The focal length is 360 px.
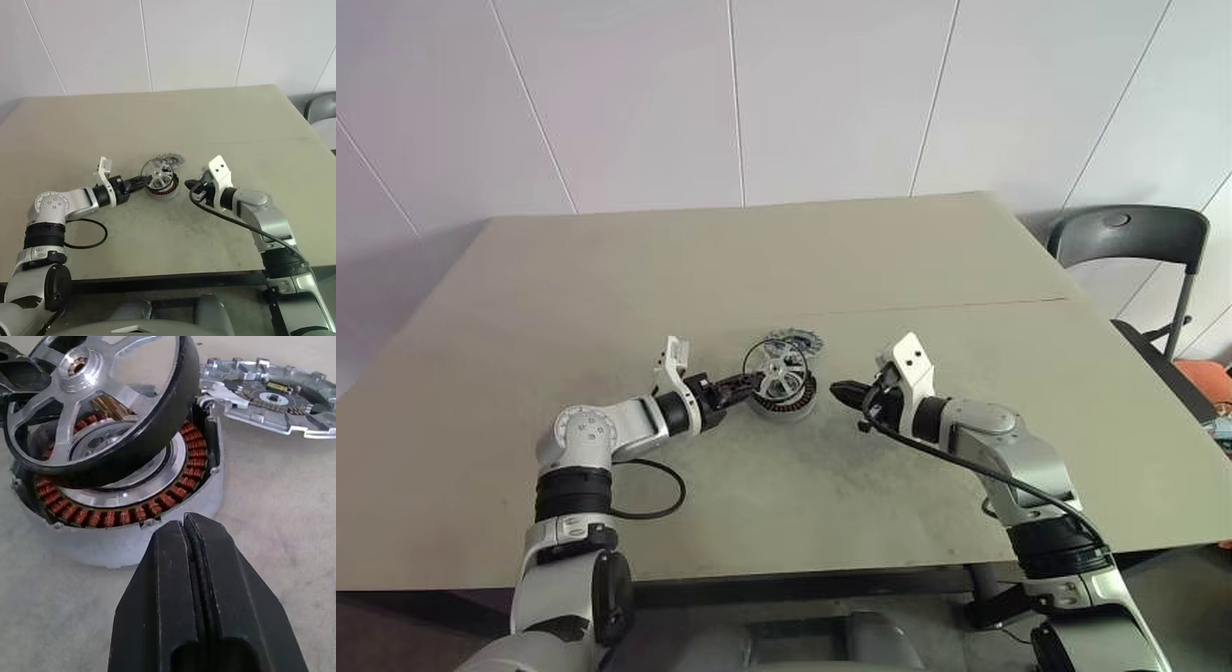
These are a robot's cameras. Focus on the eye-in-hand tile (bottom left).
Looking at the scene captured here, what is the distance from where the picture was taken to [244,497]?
0.17 m

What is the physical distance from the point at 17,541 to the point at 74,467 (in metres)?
0.06

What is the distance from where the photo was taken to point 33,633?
0.14 meters

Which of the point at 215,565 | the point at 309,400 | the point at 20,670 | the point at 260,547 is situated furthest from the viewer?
the point at 309,400

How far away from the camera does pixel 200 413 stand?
6.66 inches

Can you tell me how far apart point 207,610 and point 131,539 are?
0.237 ft

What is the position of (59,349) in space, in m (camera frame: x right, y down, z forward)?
(-0.047, -0.067, 0.152)

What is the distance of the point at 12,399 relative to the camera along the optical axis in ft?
0.46

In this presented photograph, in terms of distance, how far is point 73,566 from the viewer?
153 mm

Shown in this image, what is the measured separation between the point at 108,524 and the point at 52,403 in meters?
0.05

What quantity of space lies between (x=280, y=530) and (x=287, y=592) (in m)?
0.03

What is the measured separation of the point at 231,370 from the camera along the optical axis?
0.21m

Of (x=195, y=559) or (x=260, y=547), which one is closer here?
(x=195, y=559)

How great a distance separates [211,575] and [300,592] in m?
0.08

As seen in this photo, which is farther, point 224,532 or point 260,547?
point 260,547

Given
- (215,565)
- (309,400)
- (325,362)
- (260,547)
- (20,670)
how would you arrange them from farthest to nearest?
(325,362) → (309,400) → (260,547) → (20,670) → (215,565)

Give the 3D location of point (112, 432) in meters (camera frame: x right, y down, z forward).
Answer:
(-0.025, -0.033, 0.165)

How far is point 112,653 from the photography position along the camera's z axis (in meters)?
0.06

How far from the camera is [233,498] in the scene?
168 millimetres

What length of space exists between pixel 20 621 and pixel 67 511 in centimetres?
4.7

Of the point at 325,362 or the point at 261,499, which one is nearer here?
the point at 261,499

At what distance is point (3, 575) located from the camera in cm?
15.5

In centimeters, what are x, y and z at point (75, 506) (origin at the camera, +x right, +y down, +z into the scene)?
(-3.7, 0.1, 14.6)
